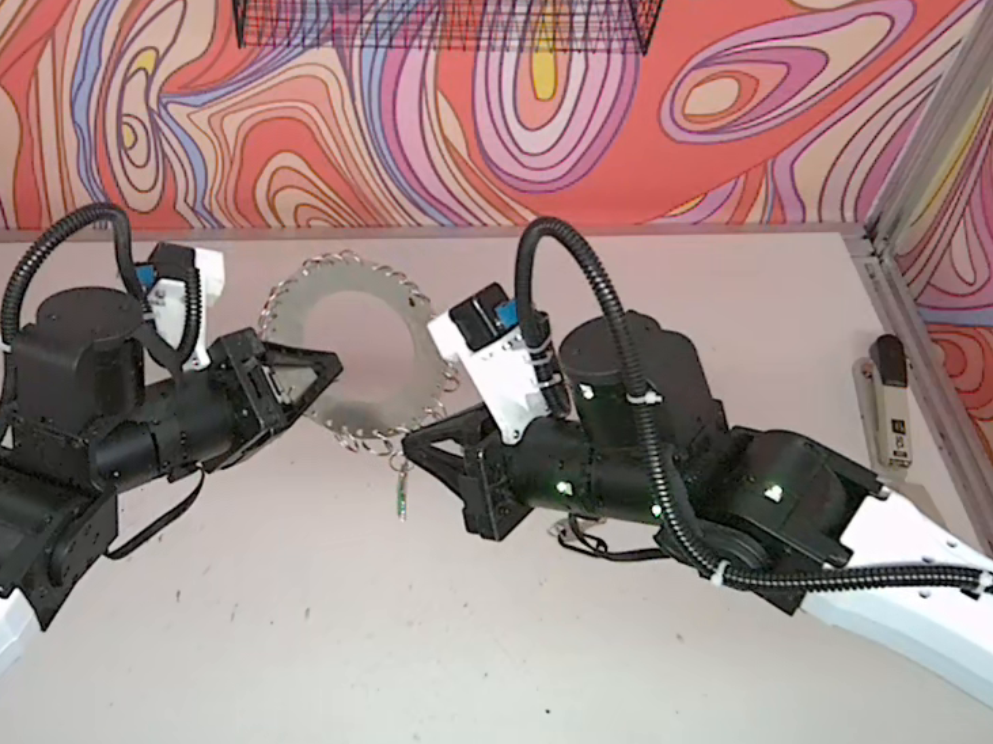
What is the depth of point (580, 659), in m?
0.900
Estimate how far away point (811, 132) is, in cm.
118.8
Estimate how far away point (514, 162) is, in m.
1.214
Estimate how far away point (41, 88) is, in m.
1.117
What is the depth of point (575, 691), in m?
0.878
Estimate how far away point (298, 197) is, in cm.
125.1
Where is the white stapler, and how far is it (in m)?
(890, 405), 1.038 m
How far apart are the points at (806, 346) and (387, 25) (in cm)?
58.8
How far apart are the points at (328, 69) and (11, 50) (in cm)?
34.6
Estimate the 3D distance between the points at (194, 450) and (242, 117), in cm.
63.7
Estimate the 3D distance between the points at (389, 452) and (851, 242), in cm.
84.0
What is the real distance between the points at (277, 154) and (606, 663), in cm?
68.1
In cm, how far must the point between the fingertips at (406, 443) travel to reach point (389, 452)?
1.4
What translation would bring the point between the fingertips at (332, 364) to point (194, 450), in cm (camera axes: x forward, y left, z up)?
-9.0, 8.0, -4.9
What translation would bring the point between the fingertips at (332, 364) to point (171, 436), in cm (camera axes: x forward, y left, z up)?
-10.5, 9.1, -3.9
